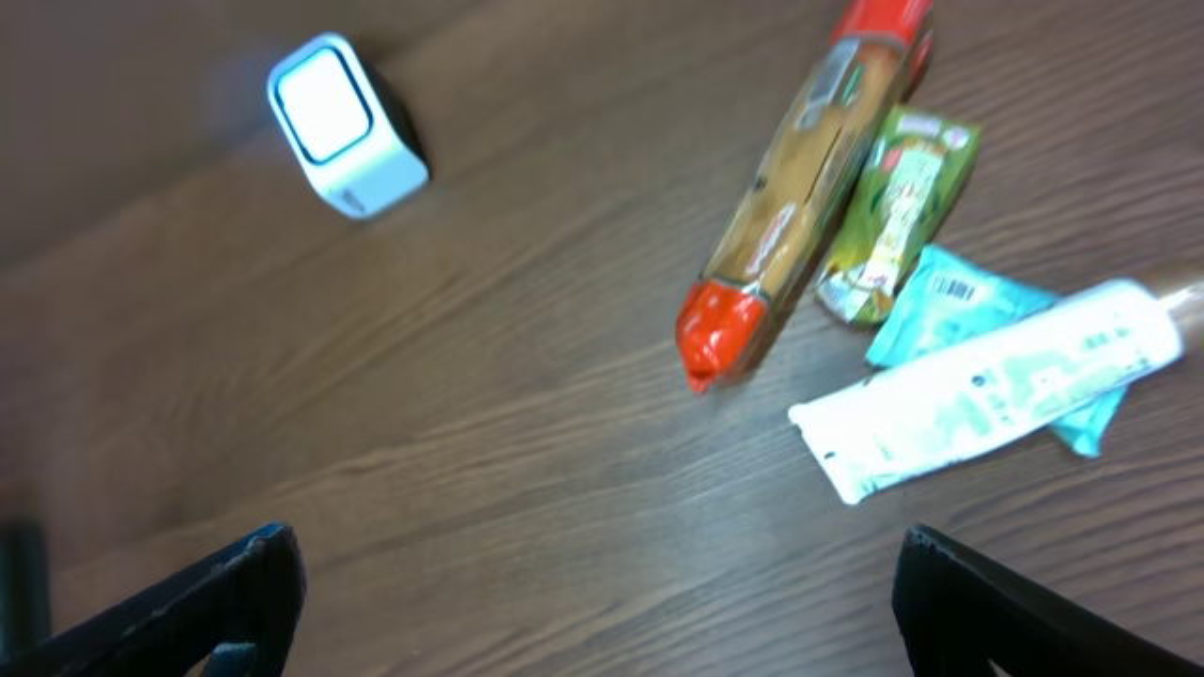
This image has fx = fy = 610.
Question: The green packet seen at (909, 204) — real length? Use centimeters. Tell me briefly.
Answer: Maybe 14 cm.

Question: narrower than 3 cm, the green packet seen at (909, 204)? True or false?
Answer: false

Question: So how far is the teal packet seen at (941, 314) from the white tube seen at (996, 384)? Use centimeters. Tell me briefly.
Answer: Straight line: 5 cm.

